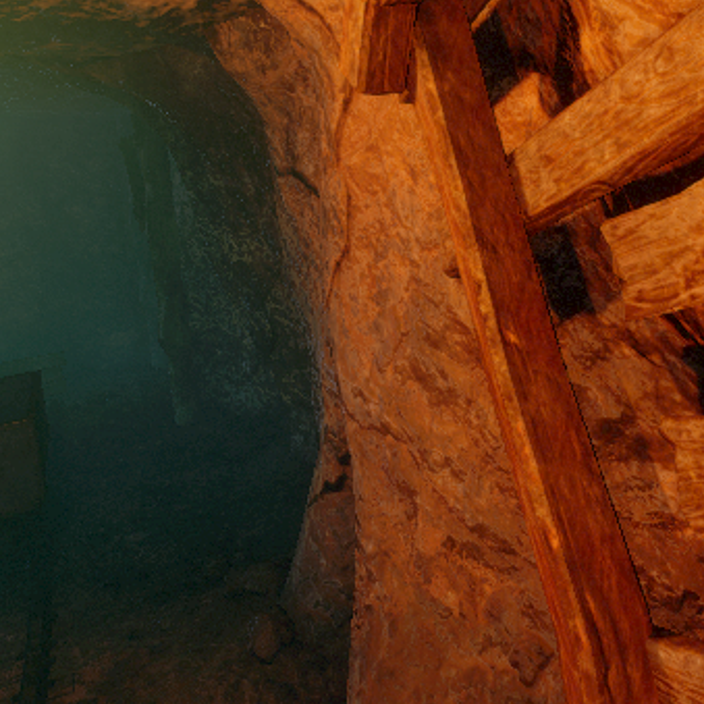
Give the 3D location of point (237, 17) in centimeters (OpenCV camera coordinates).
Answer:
(-77, -228, 438)

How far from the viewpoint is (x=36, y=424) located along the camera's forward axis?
240 inches

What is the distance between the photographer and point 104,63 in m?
5.85

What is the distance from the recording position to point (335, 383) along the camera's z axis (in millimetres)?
4556

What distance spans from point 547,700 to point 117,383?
34.2 feet

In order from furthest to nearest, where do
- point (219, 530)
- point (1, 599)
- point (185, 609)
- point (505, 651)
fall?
point (219, 530) > point (1, 599) > point (185, 609) > point (505, 651)

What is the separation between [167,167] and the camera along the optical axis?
8.91 meters

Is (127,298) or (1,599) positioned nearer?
(1,599)

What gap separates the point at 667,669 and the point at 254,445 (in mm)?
7199

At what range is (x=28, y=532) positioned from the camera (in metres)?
6.33

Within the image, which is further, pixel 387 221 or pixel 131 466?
pixel 131 466

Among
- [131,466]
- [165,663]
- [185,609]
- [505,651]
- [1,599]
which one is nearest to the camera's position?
[505,651]

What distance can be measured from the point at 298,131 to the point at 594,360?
3031 millimetres

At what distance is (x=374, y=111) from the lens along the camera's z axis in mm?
3164

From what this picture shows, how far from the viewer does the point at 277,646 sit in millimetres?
4865

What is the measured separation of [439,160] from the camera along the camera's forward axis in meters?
1.85

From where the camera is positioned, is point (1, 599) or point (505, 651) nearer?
point (505, 651)

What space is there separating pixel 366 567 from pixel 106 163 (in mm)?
10538

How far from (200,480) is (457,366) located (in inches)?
211

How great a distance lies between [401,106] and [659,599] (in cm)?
226

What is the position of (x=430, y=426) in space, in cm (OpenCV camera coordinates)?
(41, 36, 339)

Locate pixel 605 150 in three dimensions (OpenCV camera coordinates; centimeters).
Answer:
(60, -48, 146)

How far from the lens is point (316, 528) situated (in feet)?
16.3
